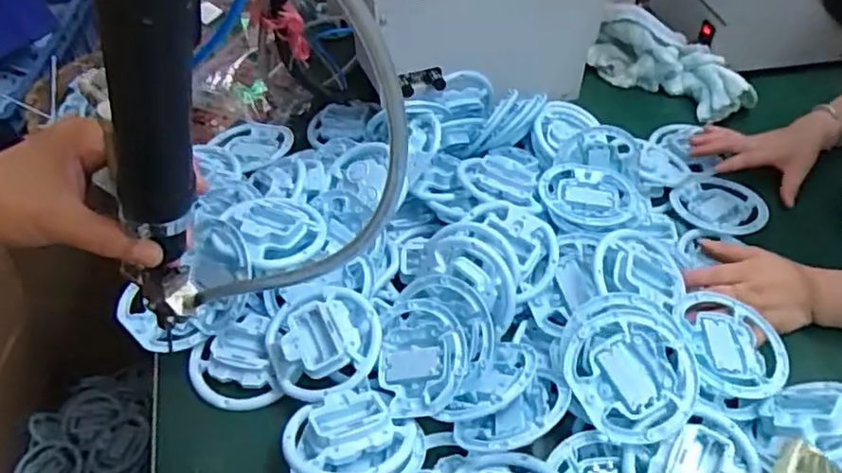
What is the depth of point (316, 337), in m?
0.547
